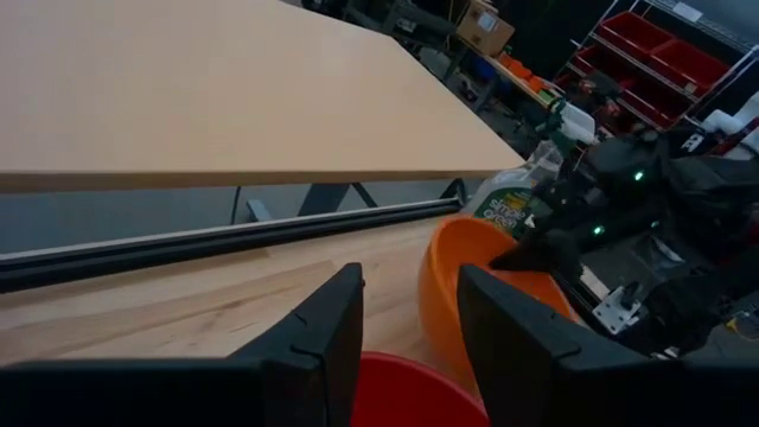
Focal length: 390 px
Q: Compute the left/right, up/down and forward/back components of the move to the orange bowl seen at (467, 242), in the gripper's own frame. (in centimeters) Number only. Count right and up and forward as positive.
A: (9.8, -14.3, 35.6)
